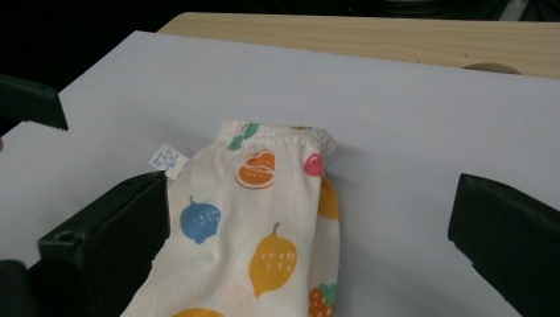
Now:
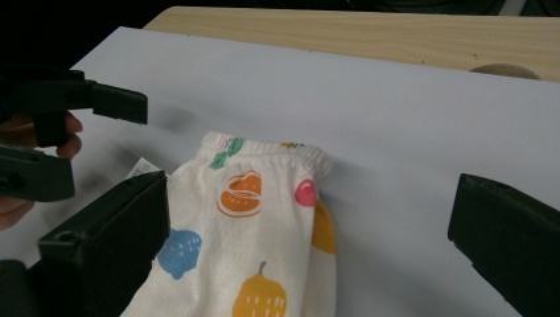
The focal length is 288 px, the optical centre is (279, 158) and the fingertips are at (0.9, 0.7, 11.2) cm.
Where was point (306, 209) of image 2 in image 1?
[313, 178]
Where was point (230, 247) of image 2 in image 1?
[246, 215]
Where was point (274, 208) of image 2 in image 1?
[286, 178]
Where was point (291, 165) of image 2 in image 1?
[300, 143]
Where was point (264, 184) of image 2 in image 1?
[277, 159]
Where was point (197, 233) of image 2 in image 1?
[216, 206]
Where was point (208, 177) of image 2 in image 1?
[225, 157]
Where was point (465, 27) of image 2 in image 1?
[458, 30]
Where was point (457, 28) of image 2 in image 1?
[451, 31]
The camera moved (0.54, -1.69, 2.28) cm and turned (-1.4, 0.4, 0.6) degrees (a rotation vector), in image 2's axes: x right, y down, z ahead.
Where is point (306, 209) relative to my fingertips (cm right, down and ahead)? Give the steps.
Match in image 1: (313, 178)
Lens distortion: small
Without the rotation = (313, 178) rotated by (1.4, -0.4, -0.6) degrees = (311, 171)
Parallax in y = 171 - 209 = -38 px
Pixels from centre = 171 - 158 = 13 px
Depth = (focal length · move down - pixels from centre · move ahead) / parallax = (288 · (-1.69) - 13 · 2.28) / (-38) = (-486.72 - 29.64) / (-38) = -516.36 / (-38) = 13.6 cm
Right of the camera = (x - centre x) · depth / focal length = (306 - 279) · 13.6 / 288 = 1.3 cm
Down from the camera = (y - centre y) · depth / focal length = (209 - 158) · 13.6 / 288 = 2.4 cm
From the fingertips = (right, down, depth) - fingertips = (1.3, 2.4, 13.6) - (0.9, 0.7, 11.2) = (0.4, 1.7, 2.4) cm
Between the fingers? no
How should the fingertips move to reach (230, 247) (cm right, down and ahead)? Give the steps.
Match in image 1: (246, 215)
Lens distortion: small
Without the rotation = (246, 215) rotated by (1.4, -0.4, -0.6) degrees = (245, 208)
Parallax in y = 208 - 247 = -39 px
Pixels from centre = 208 - 158 = 50 px
Depth = (focal length · move down - pixels from centre · move ahead) / parallax = (288 · (-1.69) - 50 · 2.28) / (-39) = (-486.72 - 114) / (-39) = -600.72 / (-39) = 15.4 cm
Right of the camera = (x - centre x) · depth / focal length = (230 - 279) · 15.4 / 288 = -2.6 cm
Down from the camera = (y - centre y) · depth / focal length = (247 - 158) · 15.4 / 288 = 4.8 cm
From the fingertips = (right, down, depth) - fingertips = (-2.6, 4.8, 15.4) - (0.9, 0.7, 11.2) = (-3.5, 4.1, 4.2) cm
Between the fingers? no
